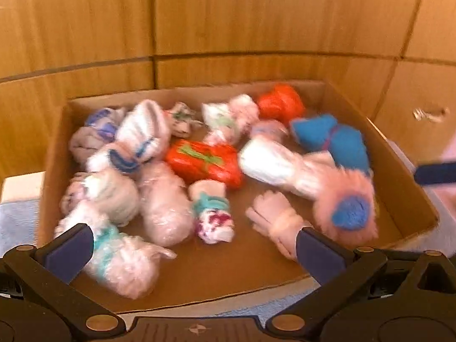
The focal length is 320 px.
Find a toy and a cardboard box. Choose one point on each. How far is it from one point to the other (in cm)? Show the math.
Toy: pixel (194, 161), depth ≈ 27.1 cm
Cardboard box: pixel (203, 272), depth ≈ 23.0 cm
Difference in the image plane ≈ 8.3 cm
Depth difference = 27.1 - 23.0 = 4.1 cm
Total distance = √(difference in the image plane² + depth difference²) = √(8.3² + 4.1²) = 9.3 cm
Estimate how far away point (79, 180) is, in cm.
24.3
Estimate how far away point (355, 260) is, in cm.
9.7
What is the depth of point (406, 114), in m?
0.457
